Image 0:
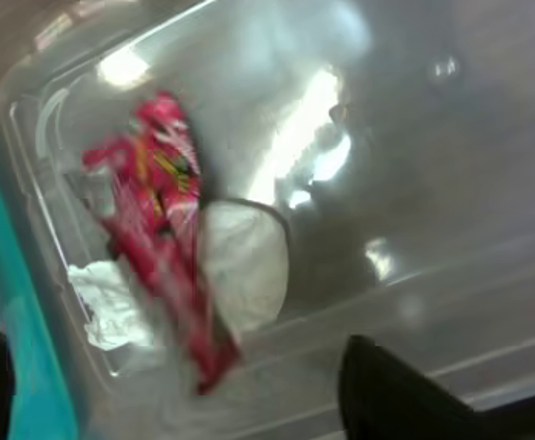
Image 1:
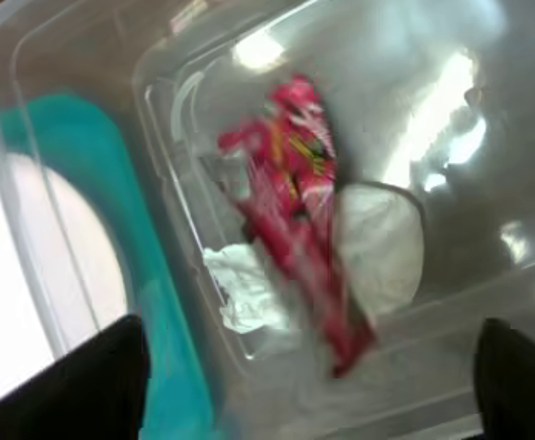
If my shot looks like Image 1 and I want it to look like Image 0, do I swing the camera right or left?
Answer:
right
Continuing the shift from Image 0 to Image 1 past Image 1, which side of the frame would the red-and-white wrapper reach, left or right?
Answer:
right
